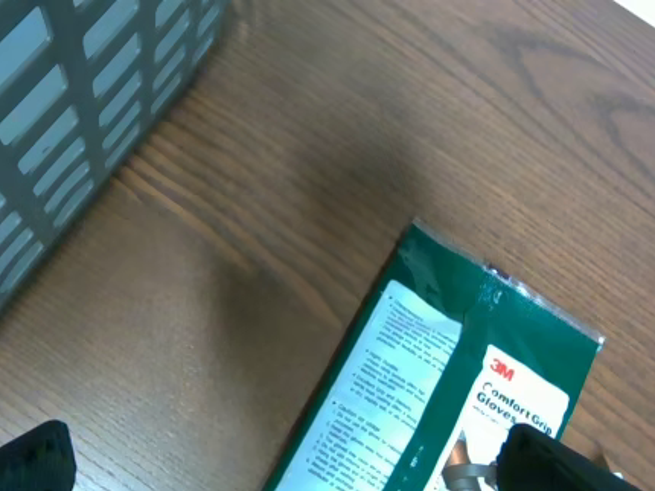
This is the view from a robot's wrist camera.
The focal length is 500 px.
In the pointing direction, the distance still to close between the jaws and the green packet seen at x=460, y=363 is 16.1 cm.
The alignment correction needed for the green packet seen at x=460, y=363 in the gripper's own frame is 10.2 cm right and 9.8 cm down.
